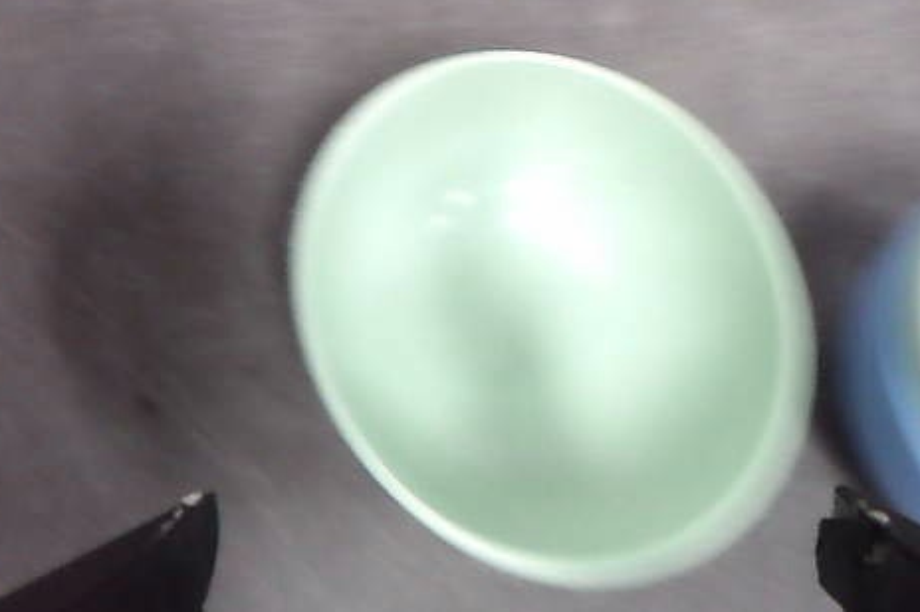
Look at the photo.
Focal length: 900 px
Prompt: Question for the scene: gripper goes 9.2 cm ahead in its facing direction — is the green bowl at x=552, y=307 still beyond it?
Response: yes

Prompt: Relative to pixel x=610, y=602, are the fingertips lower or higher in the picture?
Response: higher

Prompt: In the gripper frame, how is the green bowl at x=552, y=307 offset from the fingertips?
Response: 0.9 cm to the right, 2.1 cm down and 16.3 cm forward

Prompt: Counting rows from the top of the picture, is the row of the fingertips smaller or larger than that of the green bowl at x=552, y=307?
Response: larger

